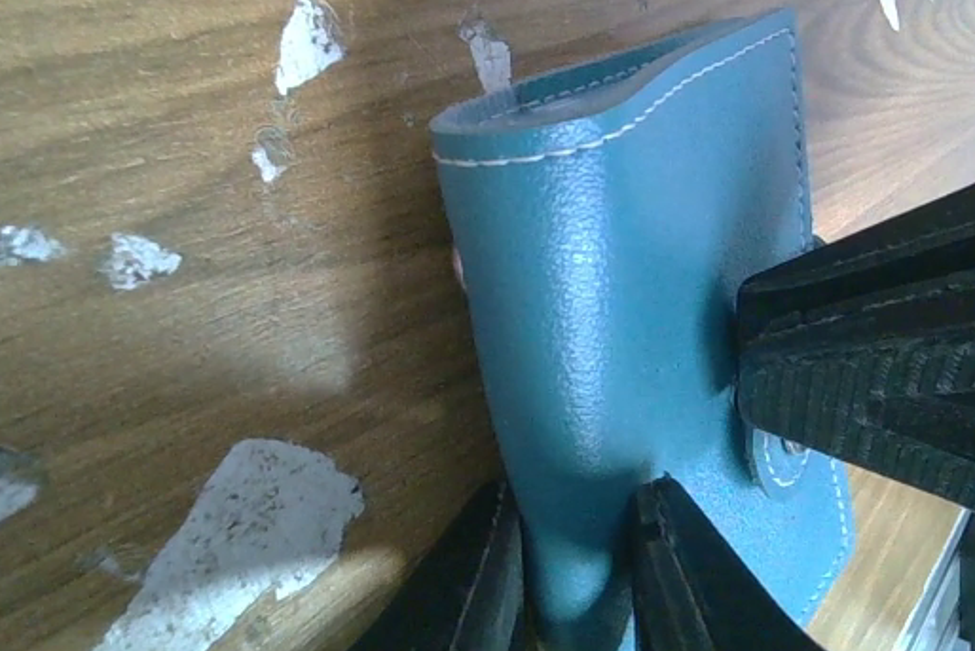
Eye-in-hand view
[INFO] pre-approach gripper alignment for the blue cover located at (619, 188): right: 0 centimetres, up: 5 centimetres
[INFO] the blue cover located at (619, 188) camera range: 7 centimetres
